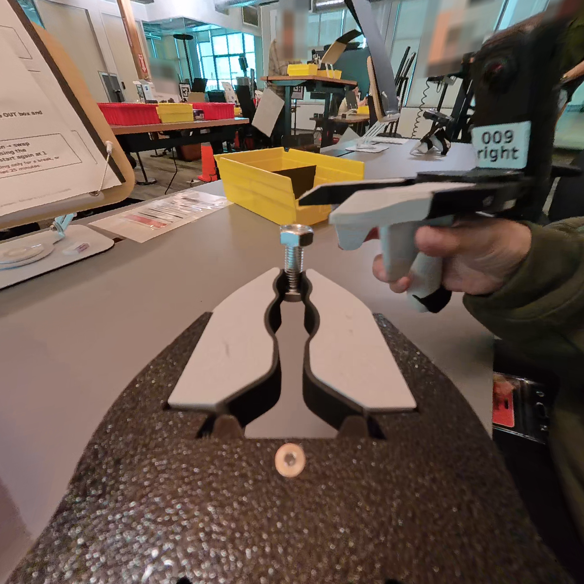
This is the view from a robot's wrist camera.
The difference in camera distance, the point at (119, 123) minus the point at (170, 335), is one hundred twenty-two centimetres.
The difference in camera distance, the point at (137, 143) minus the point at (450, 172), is one hundred thirty-three centimetres.
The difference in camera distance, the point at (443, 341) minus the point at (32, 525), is twelve centimetres.
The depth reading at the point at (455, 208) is fourteen centimetres.
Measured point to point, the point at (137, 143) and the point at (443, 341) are one hundred ninety-six centimetres apart.
